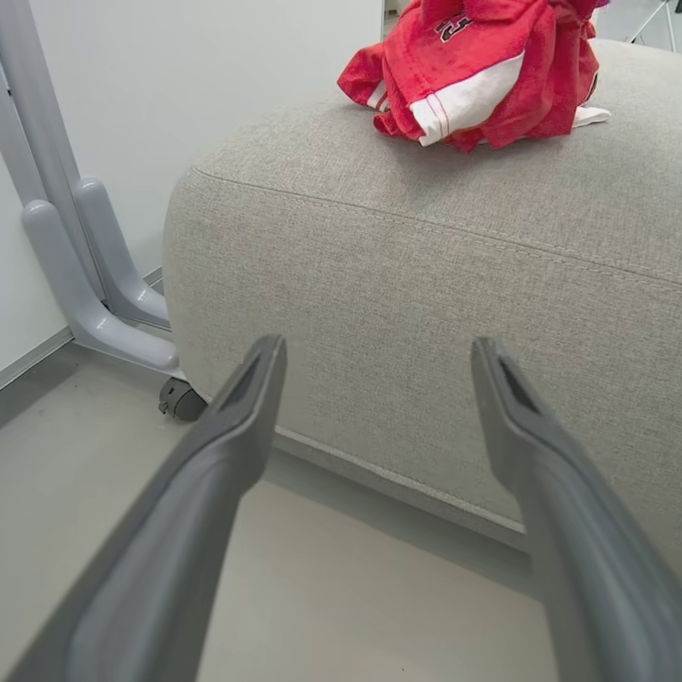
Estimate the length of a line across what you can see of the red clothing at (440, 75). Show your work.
Physical size ~ 18.1 cm
Opposite edges: (341, 75), (595, 75)
Size in pixels = 595 - 341 = 254 px
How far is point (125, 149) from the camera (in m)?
0.561
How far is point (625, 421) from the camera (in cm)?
25.5
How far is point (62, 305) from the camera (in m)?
0.533
